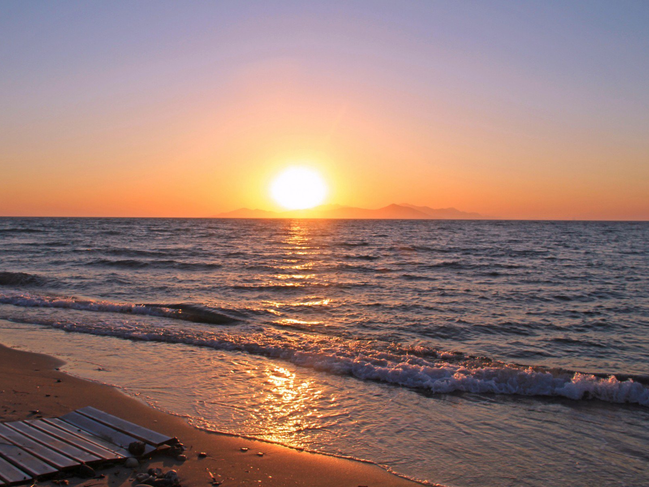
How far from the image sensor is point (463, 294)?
19293 millimetres

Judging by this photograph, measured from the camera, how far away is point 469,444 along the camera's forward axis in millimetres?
6028

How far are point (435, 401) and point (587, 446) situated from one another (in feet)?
7.53

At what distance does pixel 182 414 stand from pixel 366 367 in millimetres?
3963

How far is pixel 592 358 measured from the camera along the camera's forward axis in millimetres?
10875

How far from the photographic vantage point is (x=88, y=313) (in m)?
14.2

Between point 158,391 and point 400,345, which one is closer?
point 158,391

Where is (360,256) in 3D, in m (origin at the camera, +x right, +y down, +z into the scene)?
(2.95, 1.10, 36.05)

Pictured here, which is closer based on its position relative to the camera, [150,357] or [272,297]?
[150,357]

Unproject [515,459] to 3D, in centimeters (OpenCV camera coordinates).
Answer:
(244, 275, 568)

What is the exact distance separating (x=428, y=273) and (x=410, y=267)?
3.04 metres

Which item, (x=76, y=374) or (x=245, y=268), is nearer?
(x=76, y=374)

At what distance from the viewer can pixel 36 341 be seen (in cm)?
1067

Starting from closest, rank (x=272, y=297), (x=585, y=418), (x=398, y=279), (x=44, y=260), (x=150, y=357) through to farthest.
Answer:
(x=585, y=418)
(x=150, y=357)
(x=272, y=297)
(x=398, y=279)
(x=44, y=260)

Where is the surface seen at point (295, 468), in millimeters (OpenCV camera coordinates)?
(-347, 2660, 5165)

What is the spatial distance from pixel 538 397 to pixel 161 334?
9074mm

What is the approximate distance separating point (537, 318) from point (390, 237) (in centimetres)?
5228

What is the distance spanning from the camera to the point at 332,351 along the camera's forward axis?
10365mm

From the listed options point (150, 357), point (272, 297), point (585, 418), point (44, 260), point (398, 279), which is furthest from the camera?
point (44, 260)

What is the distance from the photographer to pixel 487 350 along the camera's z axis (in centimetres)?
1126

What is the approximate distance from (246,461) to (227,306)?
11034 mm

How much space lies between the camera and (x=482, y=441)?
6.14 metres

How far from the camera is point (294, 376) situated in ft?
28.7
